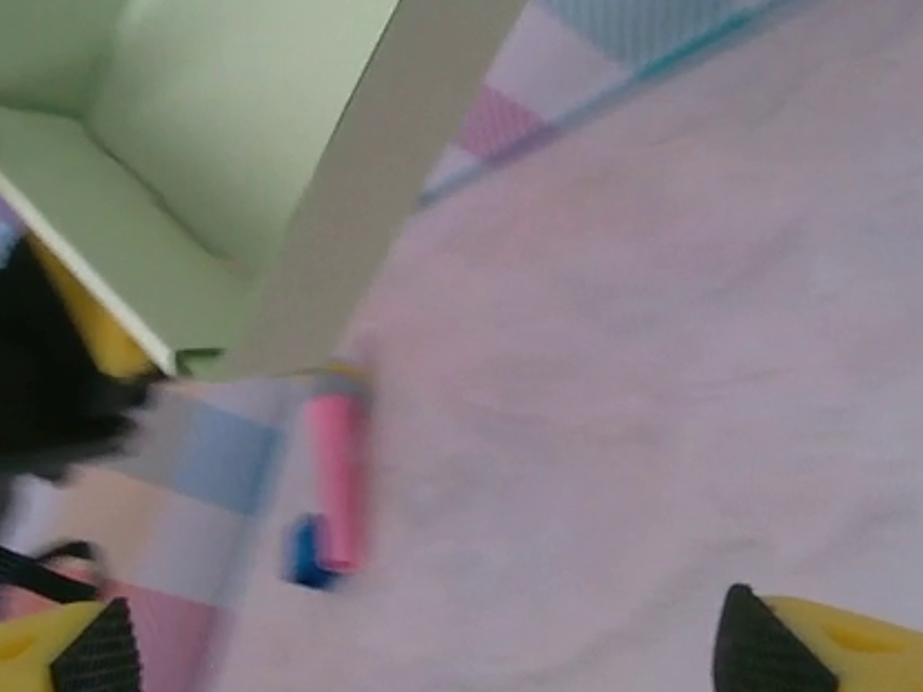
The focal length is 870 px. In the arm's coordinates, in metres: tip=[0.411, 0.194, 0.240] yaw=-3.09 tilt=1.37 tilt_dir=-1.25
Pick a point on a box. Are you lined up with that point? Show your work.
Box: at (271, 27)
Where the gripper would land if it went straight down: right of the picture
Offset right in the picture ≈ -0.016 m
Offset up in the picture ≈ 0.133 m
Picture right, in the arm's axes = (cos(yaw), sin(yaw)) = (cos(-3.09), sin(-3.09)) = (-0.999, -0.052)
Picture up, in the arm's axes = (-sin(yaw), cos(yaw)) = (0.052, -0.999)
Move = offset right × picture right + offset up × picture up = -0.016 × (-0.999, -0.052) + 0.133 × (0.052, -0.999) = (0.023, -0.132) m
Goal = tip + move = (0.411, 0.194) + (0.023, -0.132) = (0.434, 0.062) m
Length of the move = √(0.023² + (-0.132)²) = 0.134 m
Lined up (within 0.02 m)? 0.134 ≥ 0.02, so no
